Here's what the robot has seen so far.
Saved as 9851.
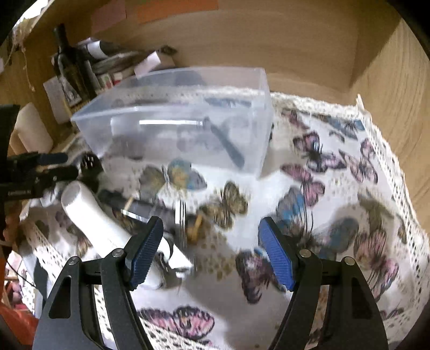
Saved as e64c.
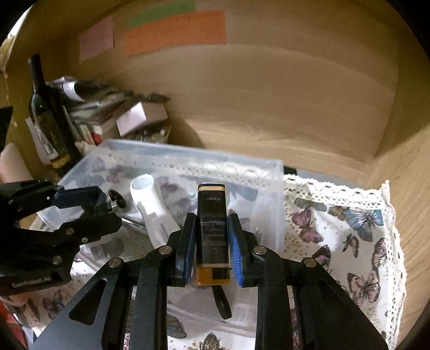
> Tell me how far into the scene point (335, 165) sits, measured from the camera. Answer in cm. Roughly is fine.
26 cm
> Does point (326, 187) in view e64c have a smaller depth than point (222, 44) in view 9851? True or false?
true
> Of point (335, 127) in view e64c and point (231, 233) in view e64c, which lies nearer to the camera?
point (231, 233) in view e64c
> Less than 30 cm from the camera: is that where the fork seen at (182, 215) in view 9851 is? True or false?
true
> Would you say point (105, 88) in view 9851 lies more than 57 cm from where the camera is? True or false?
false
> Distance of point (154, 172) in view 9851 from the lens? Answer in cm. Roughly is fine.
18 cm
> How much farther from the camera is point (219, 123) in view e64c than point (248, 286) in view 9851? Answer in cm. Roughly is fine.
19 cm
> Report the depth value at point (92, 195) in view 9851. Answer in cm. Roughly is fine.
14 cm
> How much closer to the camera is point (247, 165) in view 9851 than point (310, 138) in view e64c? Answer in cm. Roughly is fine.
9 cm
